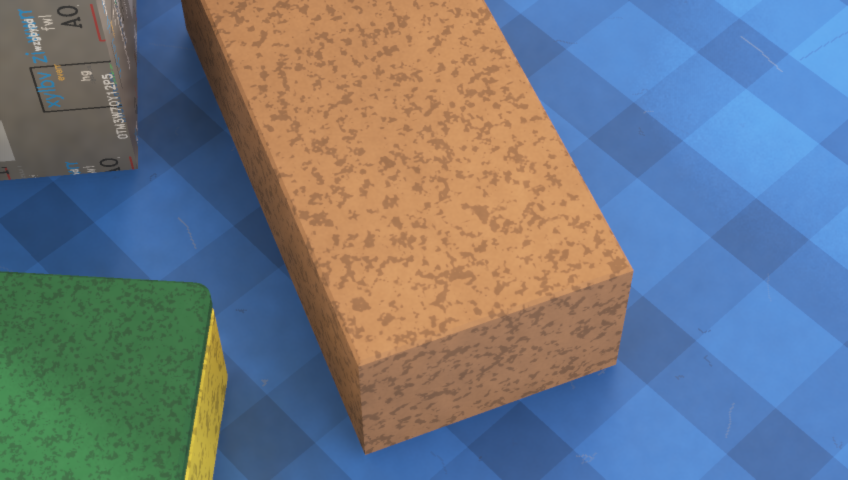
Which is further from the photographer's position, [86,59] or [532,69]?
[532,69]

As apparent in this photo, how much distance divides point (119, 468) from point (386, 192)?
3.18 inches

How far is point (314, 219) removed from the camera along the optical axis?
35.3 cm

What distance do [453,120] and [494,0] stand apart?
0.273 feet

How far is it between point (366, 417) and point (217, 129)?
9.9 cm

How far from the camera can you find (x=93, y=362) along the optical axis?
0.34 meters

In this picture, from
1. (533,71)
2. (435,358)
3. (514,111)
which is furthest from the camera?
(533,71)

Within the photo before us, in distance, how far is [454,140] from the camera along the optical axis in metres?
0.36

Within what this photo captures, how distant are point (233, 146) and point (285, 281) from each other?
42 mm

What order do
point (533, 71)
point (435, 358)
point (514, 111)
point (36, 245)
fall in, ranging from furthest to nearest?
point (533, 71) → point (36, 245) → point (514, 111) → point (435, 358)

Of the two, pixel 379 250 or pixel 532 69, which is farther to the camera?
pixel 532 69

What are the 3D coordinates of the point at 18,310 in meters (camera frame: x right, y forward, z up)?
(-0.083, 0.346, -0.014)

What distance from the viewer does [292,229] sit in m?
0.36

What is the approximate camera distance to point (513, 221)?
35.3cm

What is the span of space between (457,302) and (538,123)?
49mm

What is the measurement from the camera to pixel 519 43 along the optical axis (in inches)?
17.05

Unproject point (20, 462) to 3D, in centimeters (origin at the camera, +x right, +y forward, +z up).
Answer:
(-7.8, 32.7, -4.3)

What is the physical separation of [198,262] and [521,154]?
8.5cm

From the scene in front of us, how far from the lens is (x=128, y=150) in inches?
15.91

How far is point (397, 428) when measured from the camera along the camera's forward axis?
364 millimetres

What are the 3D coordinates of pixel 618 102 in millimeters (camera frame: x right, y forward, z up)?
(49, 422, 35)

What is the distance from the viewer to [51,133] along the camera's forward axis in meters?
0.40
